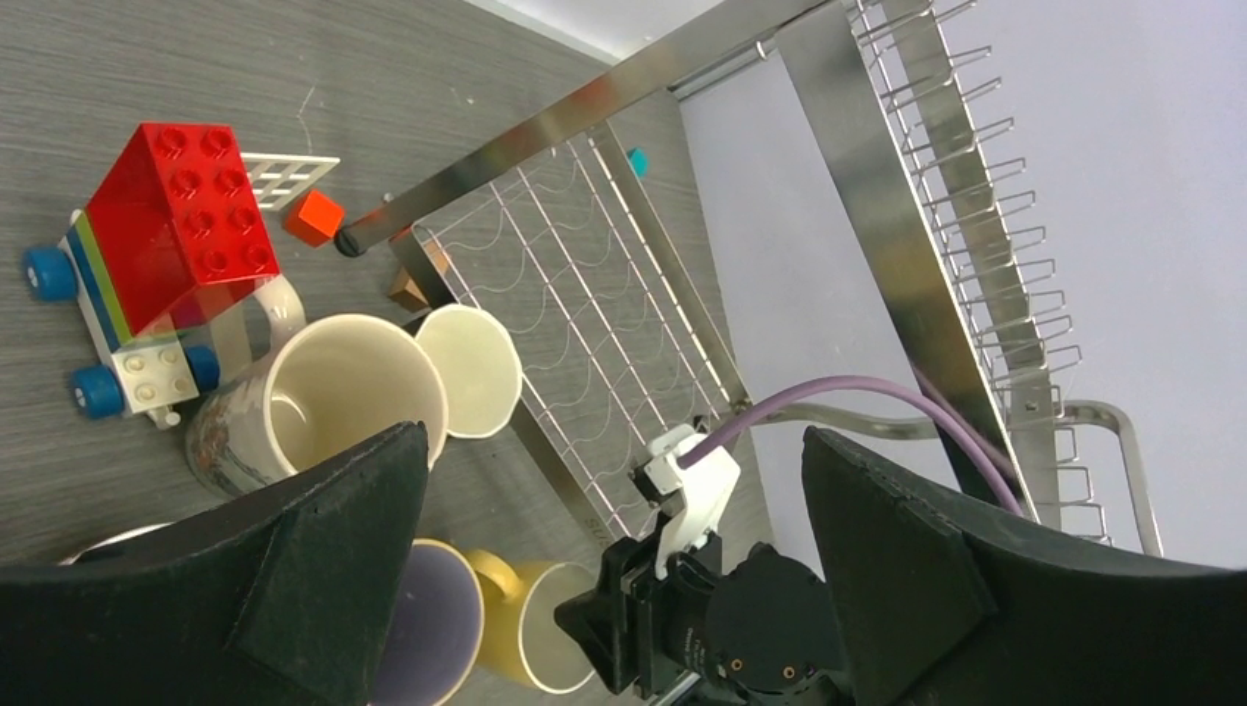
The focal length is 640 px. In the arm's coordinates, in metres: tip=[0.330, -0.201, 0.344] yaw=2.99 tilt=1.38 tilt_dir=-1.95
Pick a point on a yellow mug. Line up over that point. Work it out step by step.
Yellow mug: pixel (530, 653)
Going straight down, the gripper lands at: (163, 538)
Error right in the picture: about 0.201 m
Error up in the picture: about -0.060 m
Picture right, in the arm's axes = (cos(yaw), sin(yaw)) = (cos(2.99), sin(2.99)) = (-0.989, 0.151)
Picture up, in the arm's axes = (-sin(yaw), cos(yaw)) = (-0.151, -0.989)
Move = error right * picture right + error up * picture up = 0.201 * (-0.989, 0.151) + (-0.060) * (-0.151, -0.989) = (-0.190, 0.090) m
Target = tip + move = (0.330, -0.201) + (-0.190, 0.090) = (0.140, -0.111) m
Distance to move = sqrt((-0.190)^2 + 0.090^2) = 0.210 m
Lined up before moving (within 0.02 m)? 0.210 >= 0.02, so no
